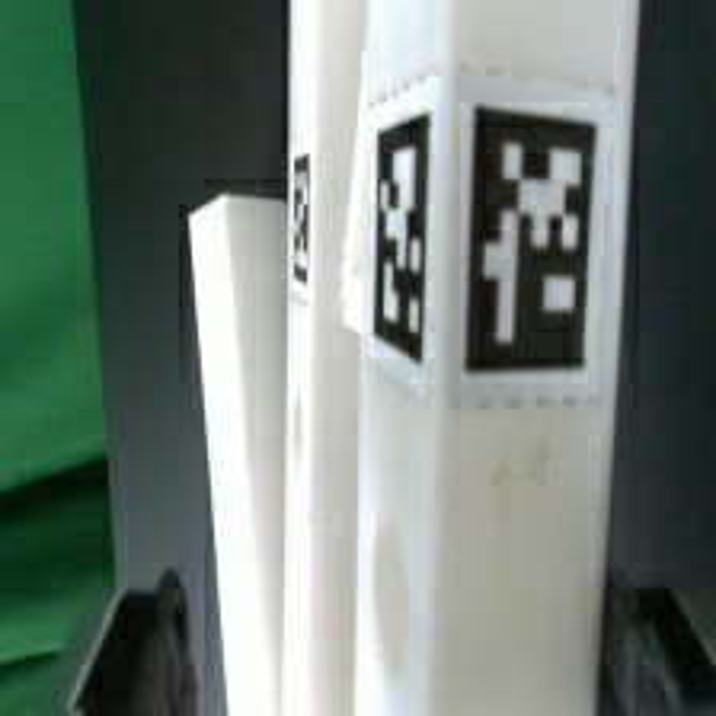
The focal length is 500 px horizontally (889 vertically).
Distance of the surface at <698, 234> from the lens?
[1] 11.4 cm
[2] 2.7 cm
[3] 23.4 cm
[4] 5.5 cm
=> 1
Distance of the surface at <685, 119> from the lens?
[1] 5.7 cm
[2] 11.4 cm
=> 2
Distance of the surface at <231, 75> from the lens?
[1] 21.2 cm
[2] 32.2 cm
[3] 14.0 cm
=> 1
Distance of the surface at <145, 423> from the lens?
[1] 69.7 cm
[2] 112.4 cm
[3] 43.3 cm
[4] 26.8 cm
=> 4
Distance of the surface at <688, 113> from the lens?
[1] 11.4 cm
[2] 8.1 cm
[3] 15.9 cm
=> 1
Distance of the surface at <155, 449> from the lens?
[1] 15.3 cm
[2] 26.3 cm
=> 2
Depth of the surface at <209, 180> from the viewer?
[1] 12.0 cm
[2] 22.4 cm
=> 2
